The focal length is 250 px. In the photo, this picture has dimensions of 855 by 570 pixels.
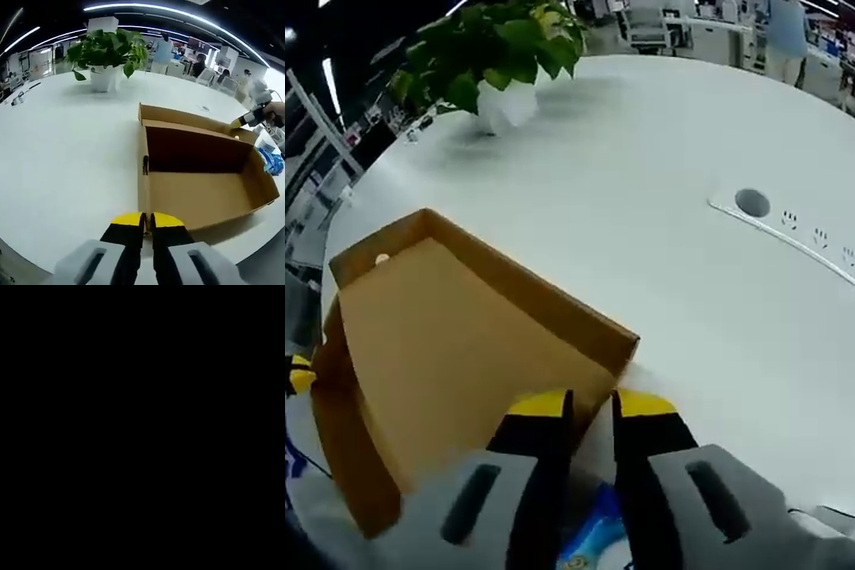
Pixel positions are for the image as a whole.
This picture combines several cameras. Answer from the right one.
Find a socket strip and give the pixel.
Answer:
(834,252)

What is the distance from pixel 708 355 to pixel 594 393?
86 mm

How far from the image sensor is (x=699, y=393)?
146mm

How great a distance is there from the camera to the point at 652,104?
0.325m

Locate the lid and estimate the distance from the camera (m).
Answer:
[449, 344], 0.183 m

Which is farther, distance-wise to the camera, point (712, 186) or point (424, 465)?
point (712, 186)

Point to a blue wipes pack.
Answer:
(588,542)

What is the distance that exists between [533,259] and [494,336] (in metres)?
0.089

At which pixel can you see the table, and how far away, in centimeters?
(708, 142), 24.9 centimeters

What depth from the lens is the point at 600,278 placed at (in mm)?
211

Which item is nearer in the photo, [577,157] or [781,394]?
[781,394]

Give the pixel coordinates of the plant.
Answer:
[478, 52]

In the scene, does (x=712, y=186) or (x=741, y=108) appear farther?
(x=741, y=108)

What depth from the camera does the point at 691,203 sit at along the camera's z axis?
0.708ft

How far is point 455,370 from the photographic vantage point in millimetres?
169

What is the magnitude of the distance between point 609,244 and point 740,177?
0.172m

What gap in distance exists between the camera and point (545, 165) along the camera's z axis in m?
0.312

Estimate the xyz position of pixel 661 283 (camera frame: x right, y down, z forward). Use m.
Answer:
(0.073, -0.001, 0.192)

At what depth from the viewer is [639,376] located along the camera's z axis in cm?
16.7

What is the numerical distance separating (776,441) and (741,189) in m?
0.241

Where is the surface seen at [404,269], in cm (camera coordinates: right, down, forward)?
(-19.2, -1.7, 24.3)

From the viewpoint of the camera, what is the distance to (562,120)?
37.1 centimetres
